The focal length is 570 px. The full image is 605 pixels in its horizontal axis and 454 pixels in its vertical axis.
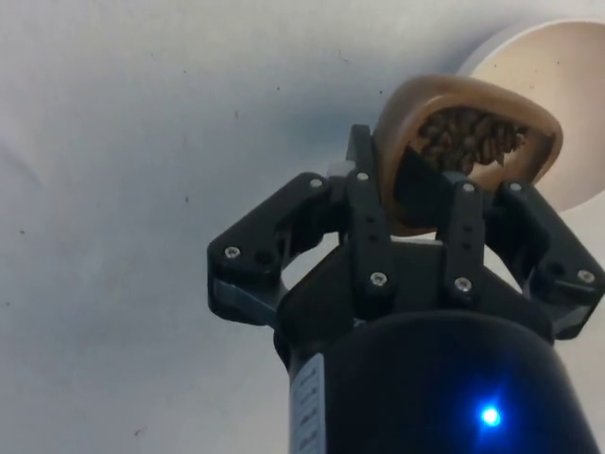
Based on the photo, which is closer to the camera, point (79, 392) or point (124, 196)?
point (124, 196)

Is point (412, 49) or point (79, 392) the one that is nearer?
point (412, 49)

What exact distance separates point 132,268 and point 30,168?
0.097 m

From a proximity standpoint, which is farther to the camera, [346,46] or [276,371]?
[276,371]

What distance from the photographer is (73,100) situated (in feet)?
1.148

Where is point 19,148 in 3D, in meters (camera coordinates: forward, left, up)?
(0.365, 0.179, 0.056)

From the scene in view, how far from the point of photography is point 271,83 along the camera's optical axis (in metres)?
0.351

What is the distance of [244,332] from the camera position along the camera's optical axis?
0.464m

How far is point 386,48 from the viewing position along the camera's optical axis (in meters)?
0.343

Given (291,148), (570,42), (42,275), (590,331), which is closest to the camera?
(570,42)

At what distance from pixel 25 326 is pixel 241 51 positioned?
274mm

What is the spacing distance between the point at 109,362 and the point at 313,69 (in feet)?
0.955

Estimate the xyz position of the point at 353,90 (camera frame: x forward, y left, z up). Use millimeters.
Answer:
(356, -30, 91)

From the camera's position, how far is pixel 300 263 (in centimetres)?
42.8

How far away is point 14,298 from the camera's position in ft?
1.414

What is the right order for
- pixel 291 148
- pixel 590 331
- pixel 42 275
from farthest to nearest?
pixel 590 331
pixel 42 275
pixel 291 148

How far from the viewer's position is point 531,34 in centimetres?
32.8

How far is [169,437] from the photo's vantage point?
53.1 centimetres

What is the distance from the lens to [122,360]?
0.474 meters

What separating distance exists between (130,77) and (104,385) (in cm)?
27.1

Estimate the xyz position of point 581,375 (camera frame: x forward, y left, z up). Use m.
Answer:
(0.516, -0.246, -0.123)

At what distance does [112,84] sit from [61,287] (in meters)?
0.165

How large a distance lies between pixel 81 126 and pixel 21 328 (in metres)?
0.184
